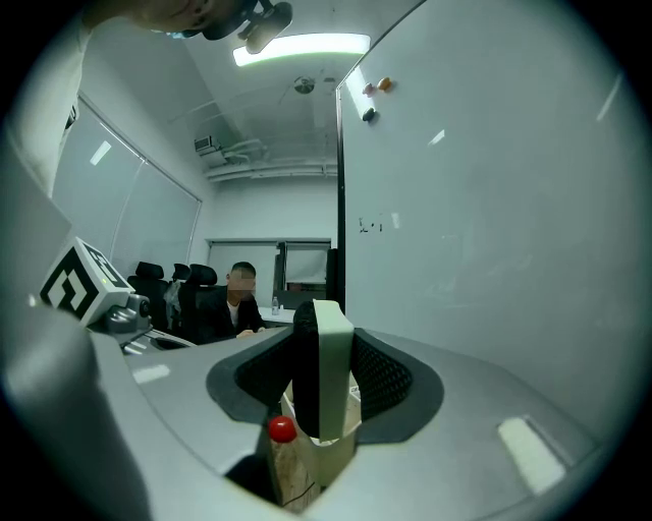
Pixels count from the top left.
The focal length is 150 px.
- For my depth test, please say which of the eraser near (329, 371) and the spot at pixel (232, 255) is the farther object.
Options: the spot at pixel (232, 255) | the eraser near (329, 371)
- the spot at pixel (232, 255)
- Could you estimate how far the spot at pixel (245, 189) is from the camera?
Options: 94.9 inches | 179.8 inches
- 94.9 inches
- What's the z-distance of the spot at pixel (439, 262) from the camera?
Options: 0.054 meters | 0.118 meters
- 0.118 meters
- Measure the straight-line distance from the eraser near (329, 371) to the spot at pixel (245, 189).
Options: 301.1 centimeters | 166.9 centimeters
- 301.1 centimeters
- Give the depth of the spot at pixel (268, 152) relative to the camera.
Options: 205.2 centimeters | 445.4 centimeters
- 205.2 centimeters
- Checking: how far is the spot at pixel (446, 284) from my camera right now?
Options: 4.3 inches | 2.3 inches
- 4.3 inches
